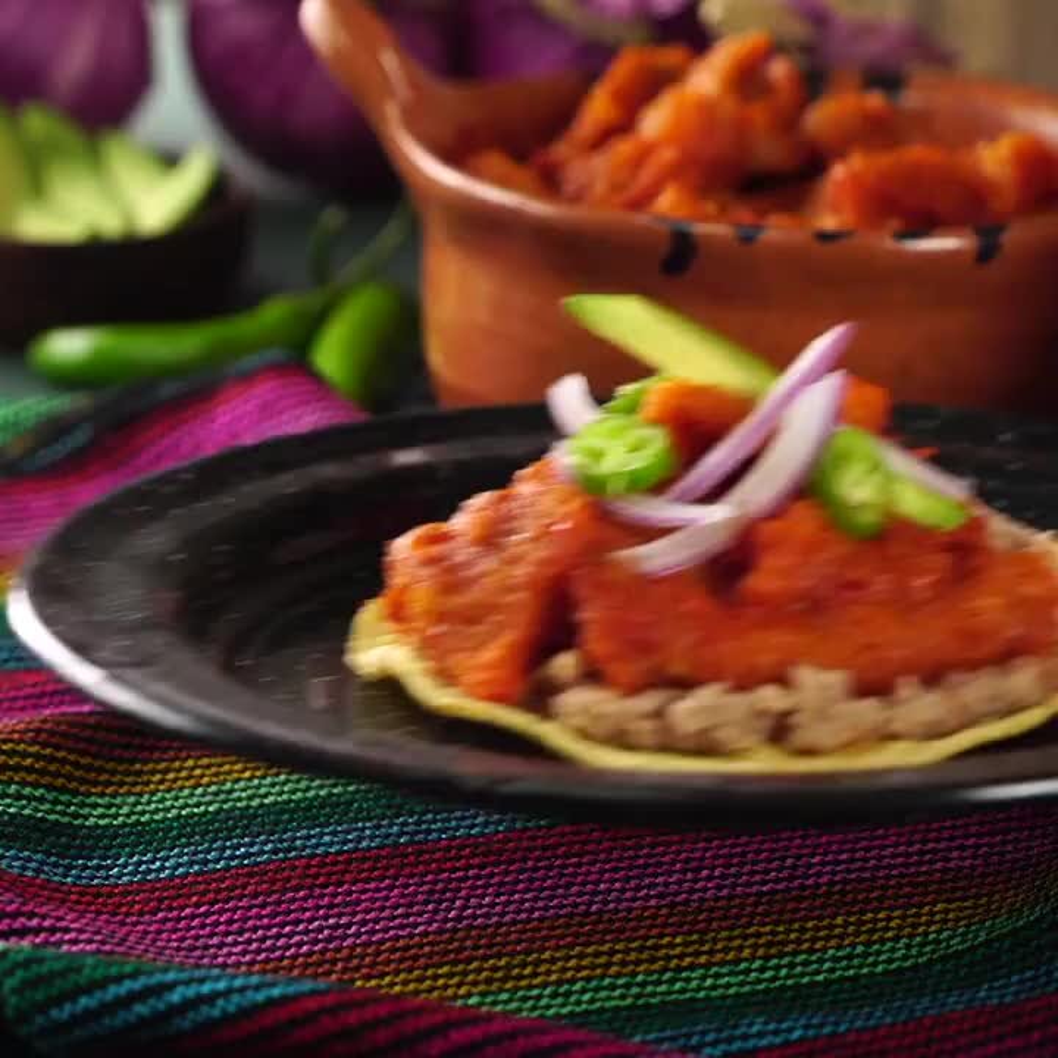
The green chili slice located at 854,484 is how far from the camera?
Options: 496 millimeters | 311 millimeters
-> 496 millimeters
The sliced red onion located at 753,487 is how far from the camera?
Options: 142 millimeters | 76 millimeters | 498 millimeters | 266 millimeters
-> 498 millimeters
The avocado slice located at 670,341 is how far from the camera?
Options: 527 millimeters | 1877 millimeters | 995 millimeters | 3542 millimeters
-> 527 millimeters
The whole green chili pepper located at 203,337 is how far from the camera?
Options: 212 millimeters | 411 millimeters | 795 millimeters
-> 795 millimeters
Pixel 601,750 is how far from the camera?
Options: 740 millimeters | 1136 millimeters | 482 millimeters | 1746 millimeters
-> 482 millimeters
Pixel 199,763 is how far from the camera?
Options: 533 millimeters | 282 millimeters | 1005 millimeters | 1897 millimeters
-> 533 millimeters
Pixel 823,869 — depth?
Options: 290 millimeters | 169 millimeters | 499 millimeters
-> 499 millimeters
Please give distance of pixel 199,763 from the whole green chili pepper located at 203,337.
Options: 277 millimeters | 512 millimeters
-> 277 millimeters
